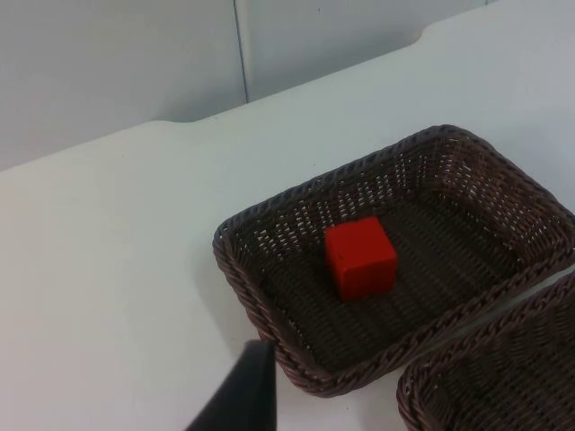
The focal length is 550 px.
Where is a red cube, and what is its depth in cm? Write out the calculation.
Location: (362, 258)
Edge pixels: (352, 221), (371, 293)
Span in pixels = sqrt((371 - 352)^2 + (293 - 221)^2) = 74 px
True span: about 6.7 cm
Depth = focal length * true span / span in pixels = 550 * 6.7 / 74 = 49.8 cm
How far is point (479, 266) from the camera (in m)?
0.525
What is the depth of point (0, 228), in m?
0.595
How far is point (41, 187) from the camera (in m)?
0.633
